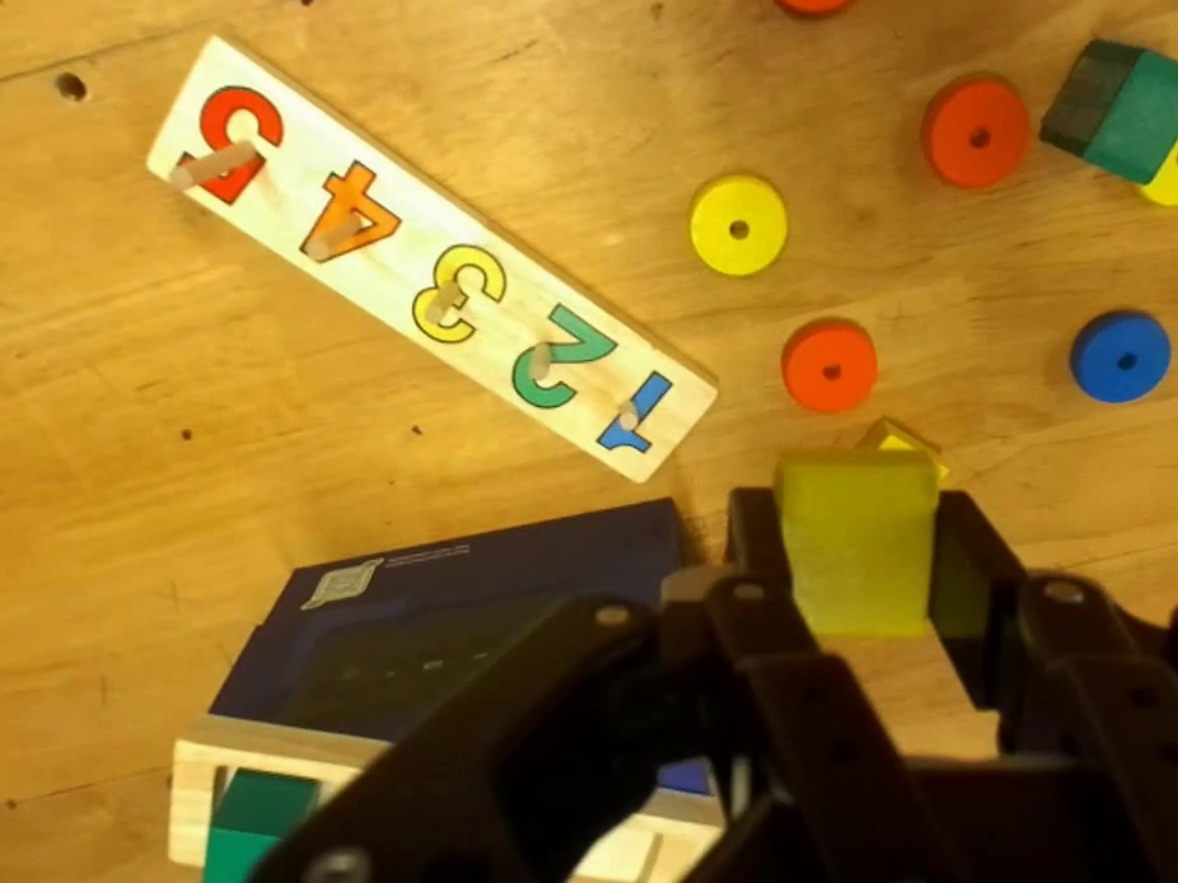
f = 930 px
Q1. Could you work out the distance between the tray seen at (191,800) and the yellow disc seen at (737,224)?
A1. around 263 mm

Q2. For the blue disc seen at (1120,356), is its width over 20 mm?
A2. yes

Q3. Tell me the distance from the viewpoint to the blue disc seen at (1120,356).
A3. around 376 mm

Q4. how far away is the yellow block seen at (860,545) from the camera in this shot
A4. around 162 mm

